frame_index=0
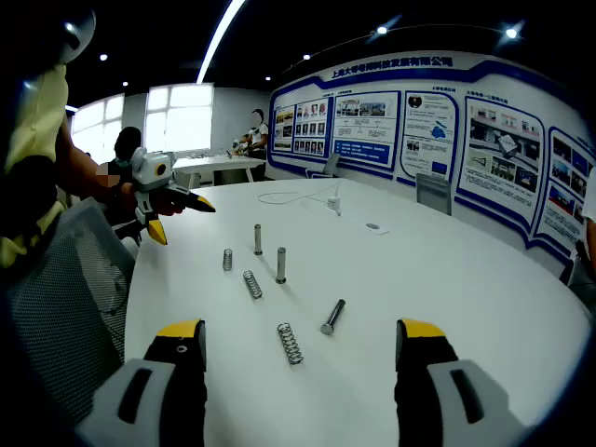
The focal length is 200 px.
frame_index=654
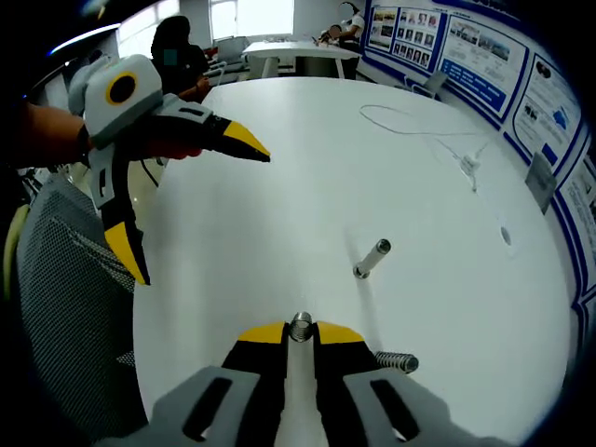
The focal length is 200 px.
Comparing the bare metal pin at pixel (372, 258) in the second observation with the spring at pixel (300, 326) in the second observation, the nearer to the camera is the spring.
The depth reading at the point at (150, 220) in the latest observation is 207 mm.
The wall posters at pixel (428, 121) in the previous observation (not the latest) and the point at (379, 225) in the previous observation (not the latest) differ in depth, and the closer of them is the point at (379, 225) in the previous observation (not the latest).
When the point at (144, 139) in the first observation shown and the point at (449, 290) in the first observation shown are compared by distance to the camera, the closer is the point at (449, 290) in the first observation shown.
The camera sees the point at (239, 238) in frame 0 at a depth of 421 mm.
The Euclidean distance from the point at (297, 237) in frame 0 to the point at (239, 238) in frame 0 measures 130 mm.
